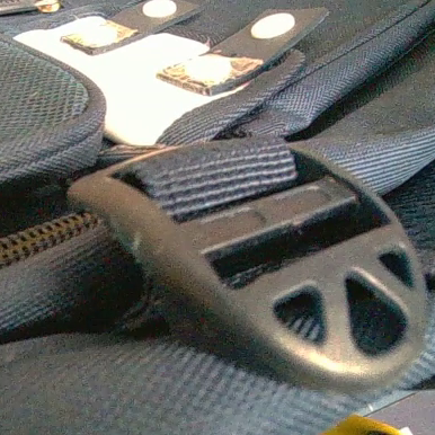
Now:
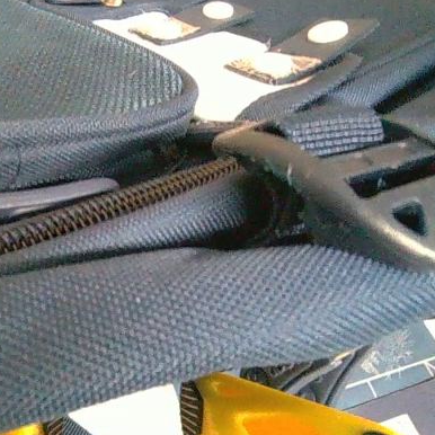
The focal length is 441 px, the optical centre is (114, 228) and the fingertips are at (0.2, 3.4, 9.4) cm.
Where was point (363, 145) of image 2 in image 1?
[266, 190]
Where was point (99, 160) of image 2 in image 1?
out of view
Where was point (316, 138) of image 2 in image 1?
[192, 186]
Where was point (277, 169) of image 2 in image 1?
[124, 239]
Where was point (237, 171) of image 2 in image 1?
[99, 228]
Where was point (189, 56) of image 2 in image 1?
[122, 66]
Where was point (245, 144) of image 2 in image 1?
[92, 200]
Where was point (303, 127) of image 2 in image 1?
[173, 174]
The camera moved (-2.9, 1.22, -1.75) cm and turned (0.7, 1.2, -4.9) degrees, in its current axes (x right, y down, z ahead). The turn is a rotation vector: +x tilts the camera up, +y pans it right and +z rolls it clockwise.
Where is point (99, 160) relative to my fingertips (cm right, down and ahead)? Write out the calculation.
In image 1: out of view, so can't triangulate
Depth ≈ 10.9 cm
Right of the camera = (x − centre x) × depth / focal length = (99 − 114) × 10.9 / 441 = -0.4 cm
Down from the camera = (y − centre y) × depth / focal length = (160 − 228) × 10.9 / 441 = -1.7 cm
From the fingertips = (right, down, depth) − fingertips = (-0.4, -1.7, 10.9) − (0.2, 3.4, 9.4) = (-0.6, -5.1, 1.5) cm
If I closed now, would that point be between the fingertips? no
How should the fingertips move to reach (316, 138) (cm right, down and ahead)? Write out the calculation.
In image 1: (192, 186)
Lens distortion: small
With the camera's turn undone = (192, 186) rotated by (-0.7, -1.2, 4.9) degrees = (185, 198)
Parallax in x = 185 − 316 = -131 px
Pixels from centre = 185 − 114 = 71 px
Depth = (focal length × move right − pixels from centre × move ahead) / parallax = (441 × (-2.9) − 71 × (-1.75)) / (-131) = (-1278.9 − (-124.25)) / (-131) = -1154.65 / (-131) = 8.8 cm
Right of the camera = (x − centre x) × depth / focal length = (316 − 114) × 8.8 / 441 = 4.0 cm
Down from the camera = (y − centre y) × depth / focal length = (138 − 228) × 8.8 / 441 = -1.8 cm
From the fingertips = (right, down, depth) − fingertips = (4.0, -1.8, 8.8) − (0.2, 3.4, 9.4) = (3.8, -5.2, -0.6) cm
If I closed now, would that point be between the fingertips? no
